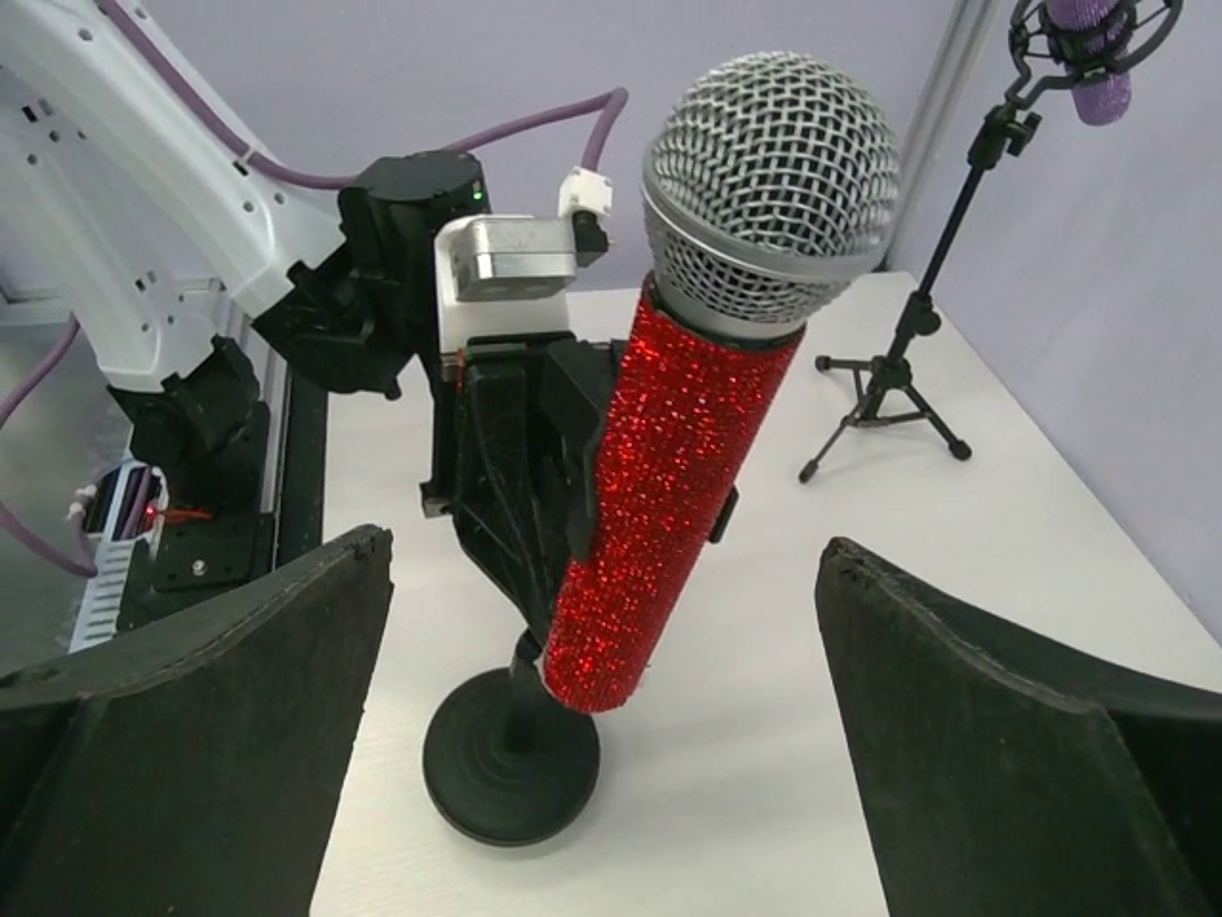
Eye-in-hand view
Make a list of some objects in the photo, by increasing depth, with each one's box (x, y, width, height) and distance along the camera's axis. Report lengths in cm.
black round microphone stand: [422, 632, 179, 214]; 46.4 cm
black round microphone stand: [798, 0, 384, 483]; 47.1 cm
black tripod stand: [798, 101, 243, 382]; 51.2 cm

